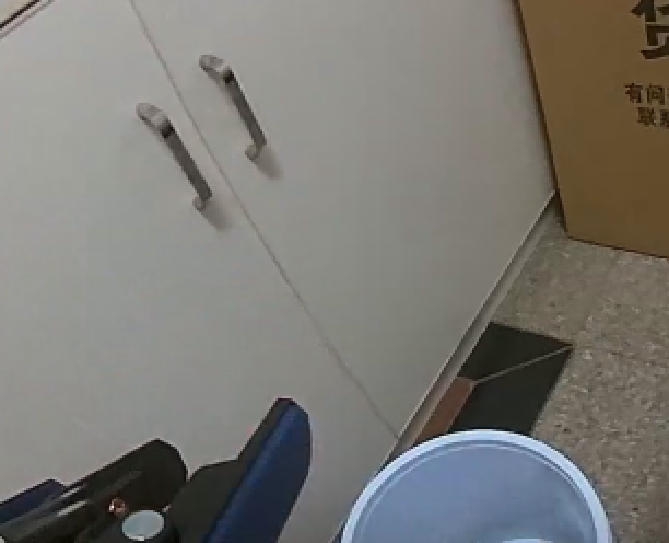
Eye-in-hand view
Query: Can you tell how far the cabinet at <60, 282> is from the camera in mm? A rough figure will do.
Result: 421
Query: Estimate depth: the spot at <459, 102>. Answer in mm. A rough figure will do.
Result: 738
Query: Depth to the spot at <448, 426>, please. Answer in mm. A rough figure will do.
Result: 862
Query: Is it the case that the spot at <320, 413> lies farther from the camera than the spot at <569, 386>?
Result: no
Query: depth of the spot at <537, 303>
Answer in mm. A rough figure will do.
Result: 948
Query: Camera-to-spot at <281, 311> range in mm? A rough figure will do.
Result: 596
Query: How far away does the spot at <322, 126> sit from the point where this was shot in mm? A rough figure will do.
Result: 583
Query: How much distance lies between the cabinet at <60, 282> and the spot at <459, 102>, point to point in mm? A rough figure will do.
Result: 540
